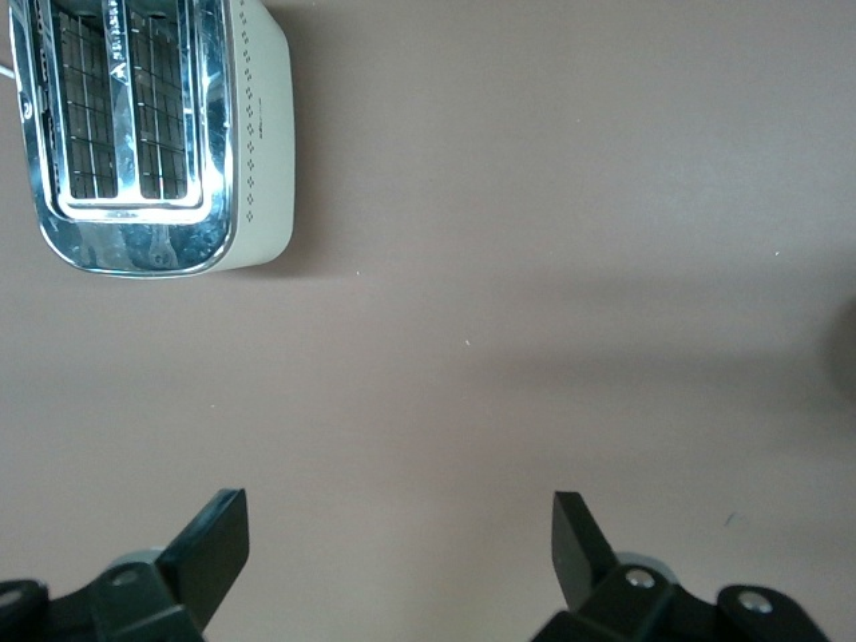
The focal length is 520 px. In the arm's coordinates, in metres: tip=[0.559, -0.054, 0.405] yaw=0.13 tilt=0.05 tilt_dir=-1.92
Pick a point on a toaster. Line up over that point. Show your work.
Toaster: at (155, 100)
Going straight down, the gripper lands at: (431, 334)
Offset right in the picture ≈ -0.202 m
Offset up in the picture ≈ 0.207 m
Picture right, in the arm's axes = (cos(yaw), sin(yaw)) = (cos(0.13), sin(0.13)) = (0.992, 0.130)
Picture up, in the arm's axes = (-sin(yaw), cos(yaw)) = (-0.130, 0.992)
Move = offset right × picture right + offset up × picture up = -0.202 × (0.992, 0.130) + 0.207 × (-0.130, 0.992) = (-0.227, 0.179) m
Goal = tip + move = (0.559, -0.054) + (-0.227, 0.179) = (0.332, 0.125) m
Length of the move = √((-0.227)² + 0.179²) = 0.289 m
Lined up already (within 0.02 m)? 0.289 ≥ 0.02, so no
